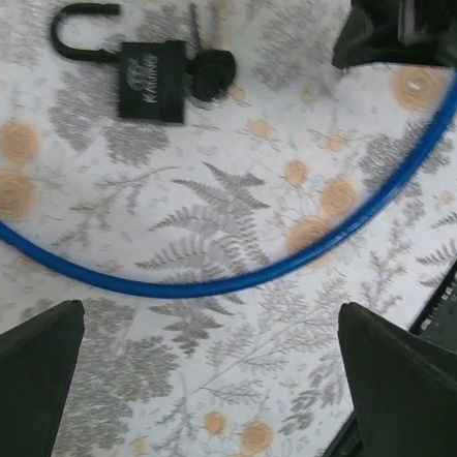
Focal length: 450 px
gripper lateral delta to the black padlock at 152,62 (cm): 4 left
approach-axis distance from the fingertips to the black padlock at 152,62 (cm): 21
